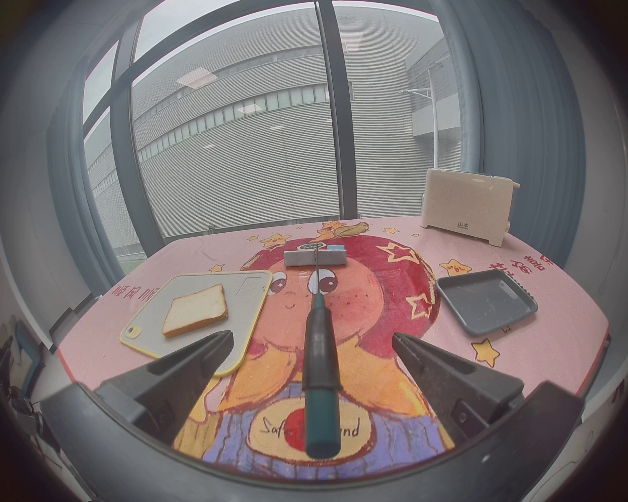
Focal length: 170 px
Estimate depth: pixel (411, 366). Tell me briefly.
The camera is 7.4 cm from pixel (411, 366).

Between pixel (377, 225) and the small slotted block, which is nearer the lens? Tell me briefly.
Pretty sure it's the small slotted block.

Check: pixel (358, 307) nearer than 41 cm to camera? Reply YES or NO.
YES.

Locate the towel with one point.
I can't tell, because I don't see any towel.

